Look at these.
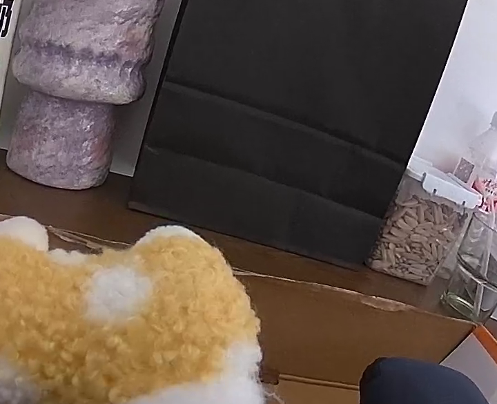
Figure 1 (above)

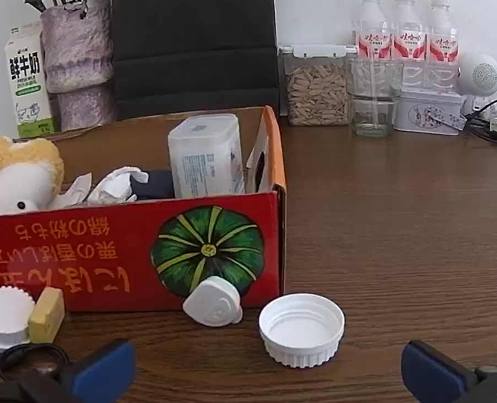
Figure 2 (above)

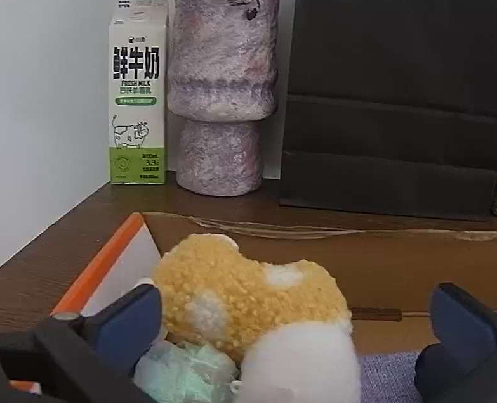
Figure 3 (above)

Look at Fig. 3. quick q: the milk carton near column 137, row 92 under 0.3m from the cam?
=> No
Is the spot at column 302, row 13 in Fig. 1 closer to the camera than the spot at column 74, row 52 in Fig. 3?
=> Yes
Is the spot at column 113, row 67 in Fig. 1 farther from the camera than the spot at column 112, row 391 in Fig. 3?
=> Yes
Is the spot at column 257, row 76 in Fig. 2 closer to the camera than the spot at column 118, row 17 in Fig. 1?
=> No
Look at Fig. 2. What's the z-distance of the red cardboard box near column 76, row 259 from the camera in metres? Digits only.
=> 0.208
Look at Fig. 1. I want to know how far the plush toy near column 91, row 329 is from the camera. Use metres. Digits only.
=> 0.119
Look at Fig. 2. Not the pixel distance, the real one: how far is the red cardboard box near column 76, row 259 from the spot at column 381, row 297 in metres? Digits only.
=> 0.174
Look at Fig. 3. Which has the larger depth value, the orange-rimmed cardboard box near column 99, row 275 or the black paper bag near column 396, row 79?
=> black paper bag
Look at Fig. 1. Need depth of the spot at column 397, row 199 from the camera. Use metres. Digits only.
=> 0.535
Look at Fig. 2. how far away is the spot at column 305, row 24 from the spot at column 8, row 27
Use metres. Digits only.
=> 0.590
